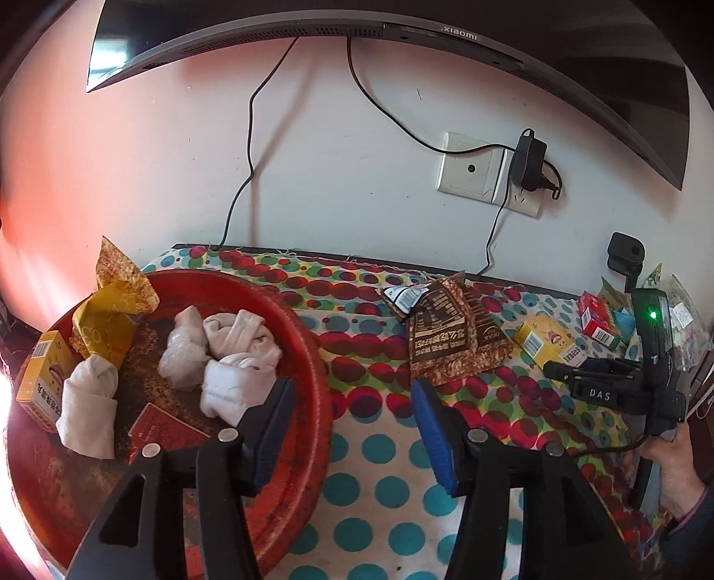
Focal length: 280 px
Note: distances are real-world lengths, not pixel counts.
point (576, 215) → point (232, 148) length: 0.55 meters
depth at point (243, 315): 0.23 meters
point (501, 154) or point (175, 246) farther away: Point (175, 246)
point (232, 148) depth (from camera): 0.32 meters
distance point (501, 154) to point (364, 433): 0.38 meters
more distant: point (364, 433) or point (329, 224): Point (329, 224)
